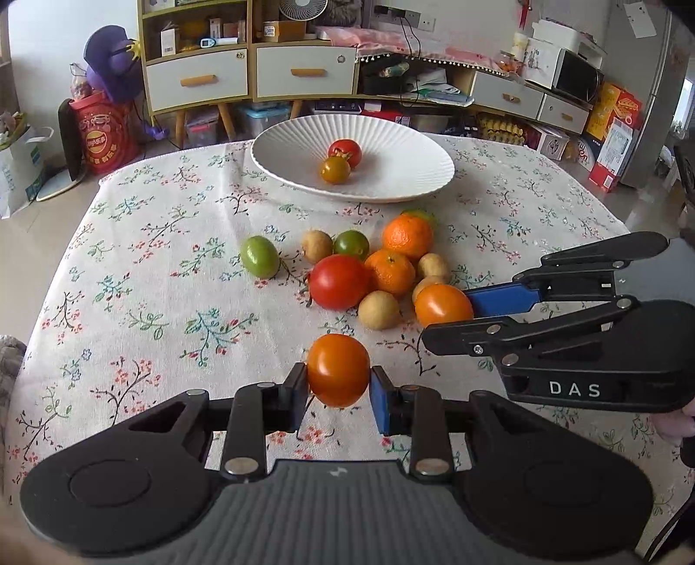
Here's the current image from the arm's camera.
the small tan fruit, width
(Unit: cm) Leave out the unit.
2.8
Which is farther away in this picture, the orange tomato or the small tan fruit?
small tan fruit
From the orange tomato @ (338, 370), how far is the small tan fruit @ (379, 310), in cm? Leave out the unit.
7.1
